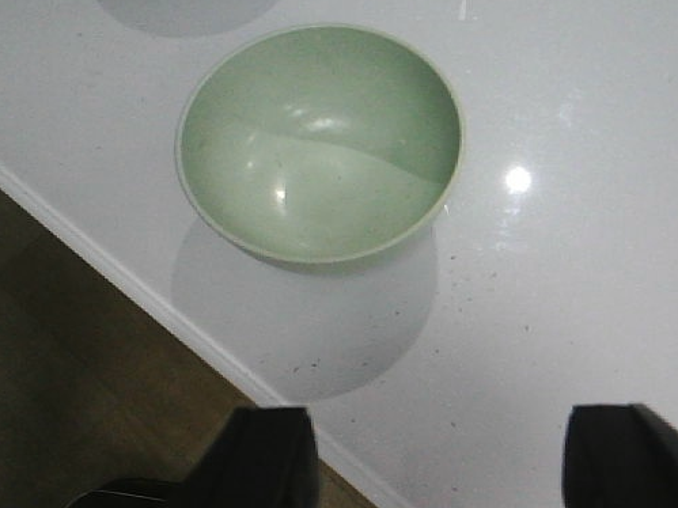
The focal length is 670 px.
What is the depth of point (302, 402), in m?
0.324
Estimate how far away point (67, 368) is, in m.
1.135
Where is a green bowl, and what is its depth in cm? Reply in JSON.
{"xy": [318, 141], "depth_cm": 36.5}
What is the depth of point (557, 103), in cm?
40.3
